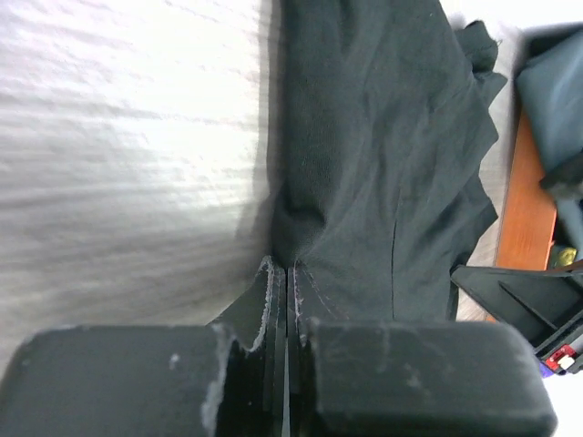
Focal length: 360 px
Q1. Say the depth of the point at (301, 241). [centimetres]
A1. Maybe 14.4 cm.

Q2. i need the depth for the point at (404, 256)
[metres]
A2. I'd say 0.228 m.

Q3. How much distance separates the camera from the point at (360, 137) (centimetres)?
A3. Somewhere near 16.6 cm.

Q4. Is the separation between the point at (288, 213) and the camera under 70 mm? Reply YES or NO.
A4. NO.

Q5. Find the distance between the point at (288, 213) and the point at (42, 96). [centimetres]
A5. That's roughly 9.0 cm.

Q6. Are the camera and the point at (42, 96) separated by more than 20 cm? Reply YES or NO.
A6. NO.

